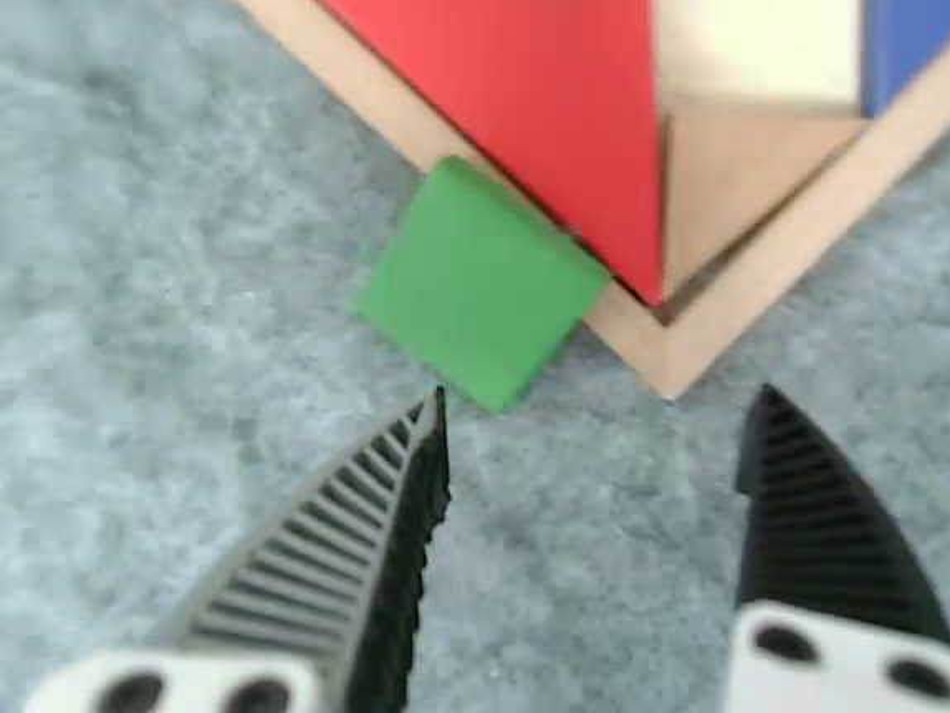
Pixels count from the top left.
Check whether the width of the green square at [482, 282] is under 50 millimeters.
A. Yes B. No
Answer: A
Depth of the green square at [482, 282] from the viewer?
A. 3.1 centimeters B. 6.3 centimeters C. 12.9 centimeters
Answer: C
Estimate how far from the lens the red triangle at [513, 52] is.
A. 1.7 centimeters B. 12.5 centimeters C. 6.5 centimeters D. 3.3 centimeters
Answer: B
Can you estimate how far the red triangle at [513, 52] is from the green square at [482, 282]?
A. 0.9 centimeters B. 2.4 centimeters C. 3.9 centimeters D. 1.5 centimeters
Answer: C
